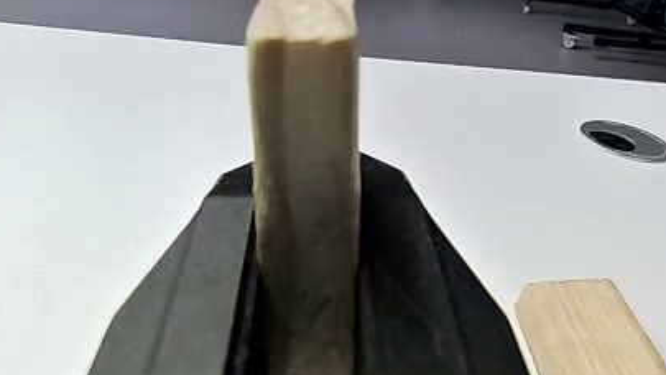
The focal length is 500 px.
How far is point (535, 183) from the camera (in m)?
0.254
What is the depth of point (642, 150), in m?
0.290
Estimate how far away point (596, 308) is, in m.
0.159
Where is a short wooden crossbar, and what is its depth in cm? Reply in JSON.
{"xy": [305, 125], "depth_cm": 5.9}
